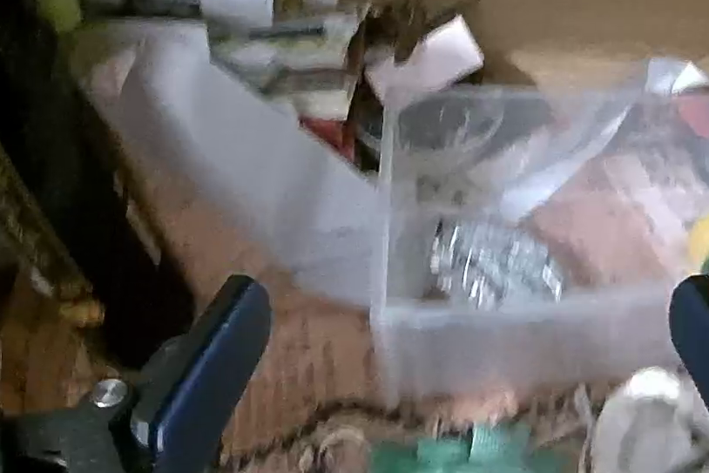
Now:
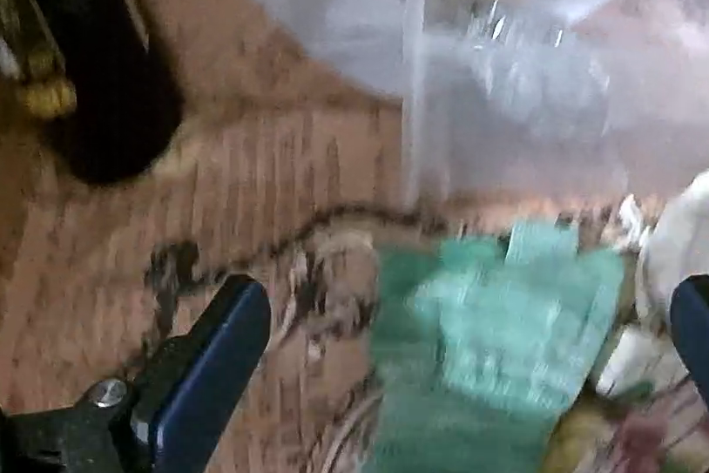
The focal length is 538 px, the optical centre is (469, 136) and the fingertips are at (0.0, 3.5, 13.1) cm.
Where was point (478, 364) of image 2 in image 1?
out of view
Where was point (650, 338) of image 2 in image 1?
out of view
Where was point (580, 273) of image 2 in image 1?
out of view
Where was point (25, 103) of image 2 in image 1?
[58, 310]
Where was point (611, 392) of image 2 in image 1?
out of view
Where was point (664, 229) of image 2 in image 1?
[605, 418]
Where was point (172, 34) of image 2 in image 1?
[180, 249]
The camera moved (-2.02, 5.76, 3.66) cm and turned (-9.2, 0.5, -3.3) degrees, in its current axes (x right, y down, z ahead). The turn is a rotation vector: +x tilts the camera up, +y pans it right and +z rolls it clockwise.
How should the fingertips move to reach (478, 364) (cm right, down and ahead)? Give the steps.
In image 1: out of view, so can't triangulate
Depth ≈ 13.4 cm
Right of the camera ≈ 0.2 cm
Down from the camera ≈ 6.1 cm
From the fingertips = (right, down, depth) - fingertips = (0.2, 6.1, 13.4) - (0.0, 3.5, 13.1) = (0.2, 2.6, 0.3) cm
Between the fingers? no
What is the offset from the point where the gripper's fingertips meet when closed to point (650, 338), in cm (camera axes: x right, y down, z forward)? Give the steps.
In image 1: out of view, so can't triangulate
Depth ≈ 15.6 cm
Right of the camera ≈ 5.8 cm
Down from the camera ≈ 6.5 cm
From the fingertips = (right, down, depth) - fingertips = (5.8, 6.5, 15.6) - (0.0, 3.5, 13.1) = (5.8, 3.0, 2.5) cm
Between the fingers? no
